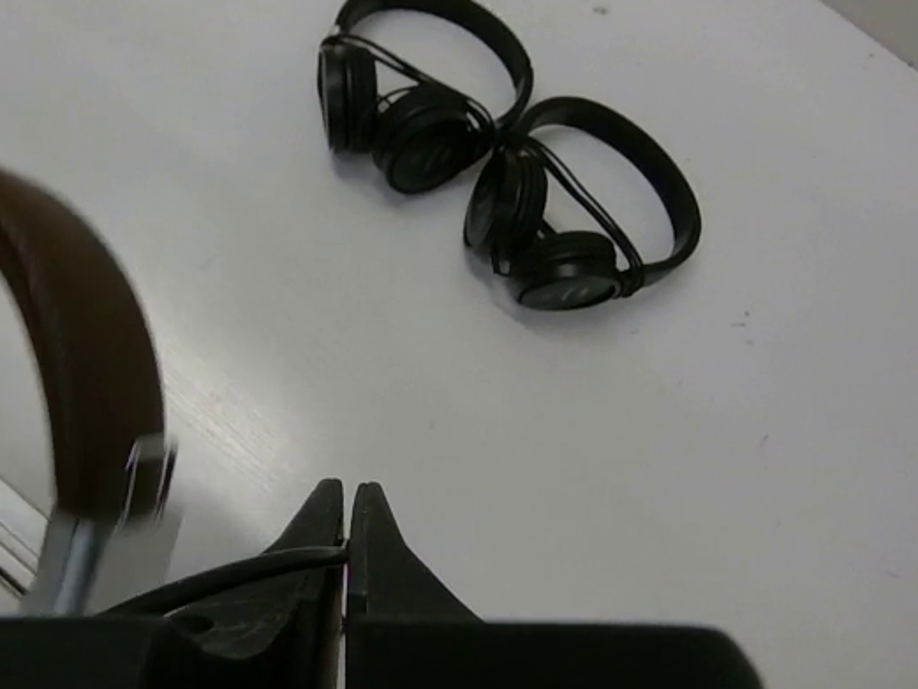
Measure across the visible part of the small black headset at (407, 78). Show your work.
Real size ~ 12.9 cm
Endpoints: (333, 31), (496, 135)
Size in pixels = sqrt((496 - 333)**2 + (135 - 31)**2) = 193 px
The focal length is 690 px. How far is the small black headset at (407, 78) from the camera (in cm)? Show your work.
Depth = focal length * real size / size in pixels = 690 * 12.9 / 193 = 46.1 cm
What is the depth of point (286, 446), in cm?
44.0
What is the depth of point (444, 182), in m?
0.484
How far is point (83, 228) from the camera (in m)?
0.170
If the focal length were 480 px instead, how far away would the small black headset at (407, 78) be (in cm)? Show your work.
Depth = focal length * real size / size in pixels = 480 * 12.9 / 193 = 32.1 cm
